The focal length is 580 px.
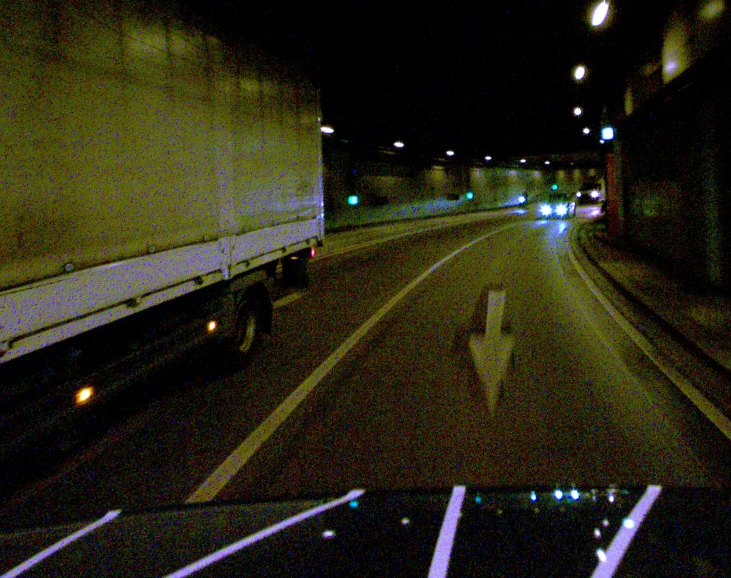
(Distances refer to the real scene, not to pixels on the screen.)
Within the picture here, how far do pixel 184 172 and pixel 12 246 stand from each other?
1536 mm

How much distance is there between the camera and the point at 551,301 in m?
8.63

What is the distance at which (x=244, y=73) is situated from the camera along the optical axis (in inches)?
200

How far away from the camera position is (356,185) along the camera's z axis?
30.2 m

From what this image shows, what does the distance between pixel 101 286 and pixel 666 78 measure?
9.95 metres

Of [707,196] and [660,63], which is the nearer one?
[707,196]

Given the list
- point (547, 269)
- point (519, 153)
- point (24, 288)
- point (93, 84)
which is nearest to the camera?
point (24, 288)

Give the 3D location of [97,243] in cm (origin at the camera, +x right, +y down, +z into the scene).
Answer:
(-140, -27, 340)

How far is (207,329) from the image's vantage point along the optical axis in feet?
16.6

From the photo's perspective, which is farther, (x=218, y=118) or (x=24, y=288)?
(x=218, y=118)

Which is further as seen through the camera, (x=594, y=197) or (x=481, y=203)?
(x=594, y=197)

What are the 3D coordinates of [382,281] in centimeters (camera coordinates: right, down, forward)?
(44, -18, 1160)

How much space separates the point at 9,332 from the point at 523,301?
280 inches

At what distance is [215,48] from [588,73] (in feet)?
43.9

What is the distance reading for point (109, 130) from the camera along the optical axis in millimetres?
3416

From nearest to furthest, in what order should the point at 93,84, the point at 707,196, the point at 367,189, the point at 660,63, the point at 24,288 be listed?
the point at 24,288 → the point at 93,84 → the point at 707,196 → the point at 660,63 → the point at 367,189

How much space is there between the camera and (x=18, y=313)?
293 centimetres

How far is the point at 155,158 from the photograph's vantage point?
12.7 ft

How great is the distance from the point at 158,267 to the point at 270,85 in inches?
99.9

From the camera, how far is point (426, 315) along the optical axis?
813 cm

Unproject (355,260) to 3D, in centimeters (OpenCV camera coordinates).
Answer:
(-13, -77, 1523)

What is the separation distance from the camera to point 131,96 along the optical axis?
3577mm

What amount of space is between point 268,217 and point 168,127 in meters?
1.84
